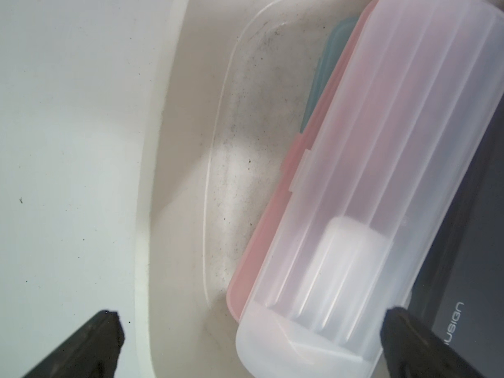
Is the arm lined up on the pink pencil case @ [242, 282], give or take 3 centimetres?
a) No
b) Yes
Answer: a
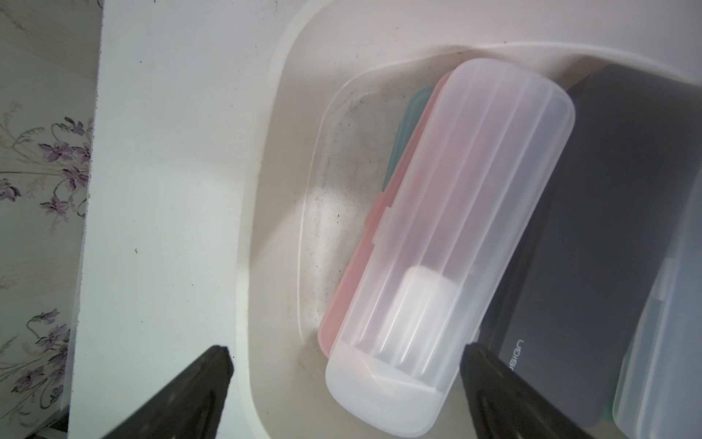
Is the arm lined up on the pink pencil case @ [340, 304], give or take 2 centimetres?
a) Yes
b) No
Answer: b
